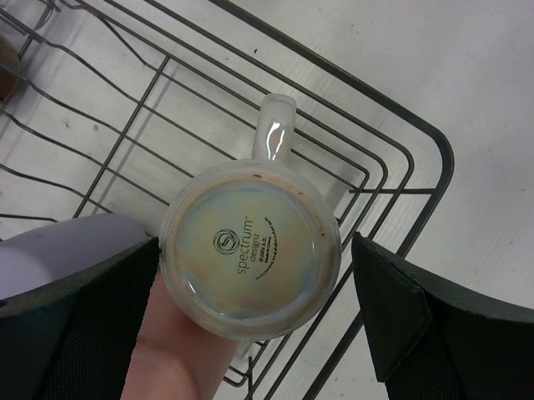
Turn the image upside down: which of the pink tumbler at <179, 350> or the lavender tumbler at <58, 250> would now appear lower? The lavender tumbler.
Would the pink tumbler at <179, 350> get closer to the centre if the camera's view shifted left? Yes.
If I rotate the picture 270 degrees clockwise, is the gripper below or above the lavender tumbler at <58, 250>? Above.
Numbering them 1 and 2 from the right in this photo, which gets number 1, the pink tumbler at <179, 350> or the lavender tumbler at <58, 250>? The pink tumbler.
